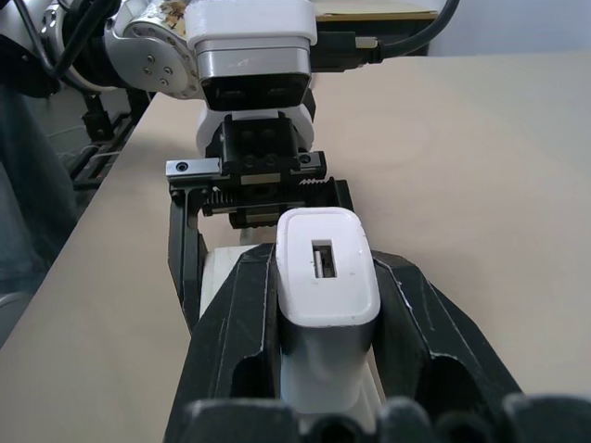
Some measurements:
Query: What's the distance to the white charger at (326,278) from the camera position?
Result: 8.1 cm
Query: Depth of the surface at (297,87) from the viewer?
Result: 14.0 cm
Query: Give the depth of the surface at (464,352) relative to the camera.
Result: 6.1 cm
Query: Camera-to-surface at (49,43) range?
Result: 23.2 cm
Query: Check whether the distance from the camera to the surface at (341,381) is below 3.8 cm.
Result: No
